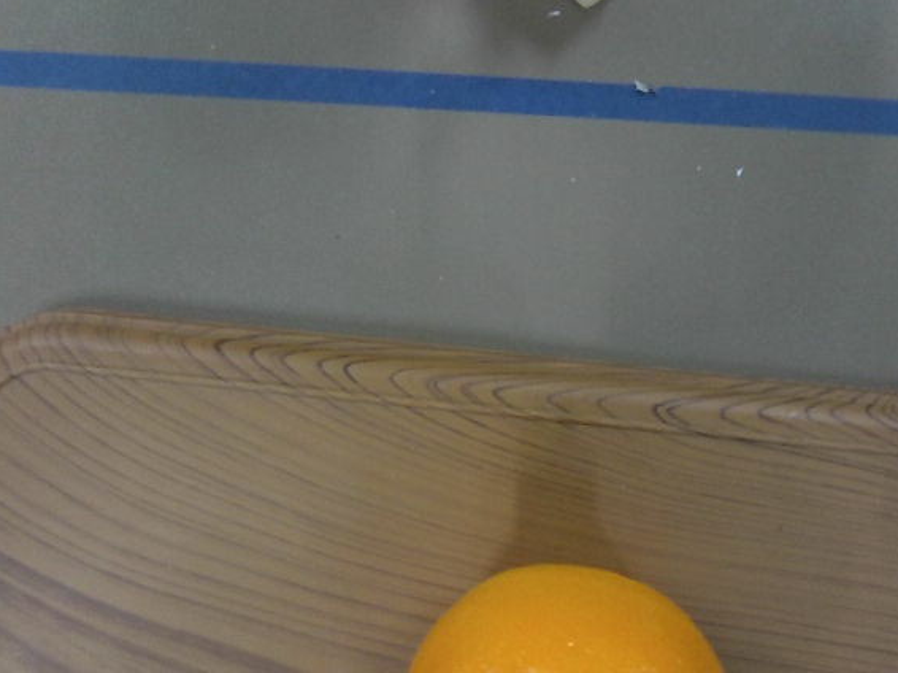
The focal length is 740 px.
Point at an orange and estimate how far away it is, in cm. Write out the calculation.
Pixel: (540, 618)
Edge pixels: (440, 618), (689, 618)
Span in pixels = 689 - 440 = 249 px
Actual span ~ 5.7 cm
Depth = focal length * actual span / span in pixels = 740 * 5.7 / 249 = 16.9 cm
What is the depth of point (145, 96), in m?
0.205
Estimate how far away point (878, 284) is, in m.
0.207
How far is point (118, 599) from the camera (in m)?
0.191
